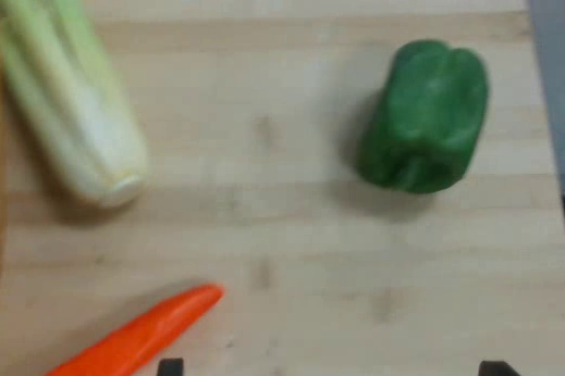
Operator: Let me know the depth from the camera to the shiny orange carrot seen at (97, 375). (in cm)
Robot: Somewhere near 36.9 cm.
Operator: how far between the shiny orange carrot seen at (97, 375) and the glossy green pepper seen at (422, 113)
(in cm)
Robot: That's roughly 23.5 cm.
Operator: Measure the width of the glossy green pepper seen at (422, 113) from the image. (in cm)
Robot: I'd say 6.1 cm.
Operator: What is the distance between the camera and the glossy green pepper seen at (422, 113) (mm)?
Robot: Estimated at 373 mm.
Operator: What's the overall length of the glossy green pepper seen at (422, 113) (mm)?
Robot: It measures roughly 90 mm.
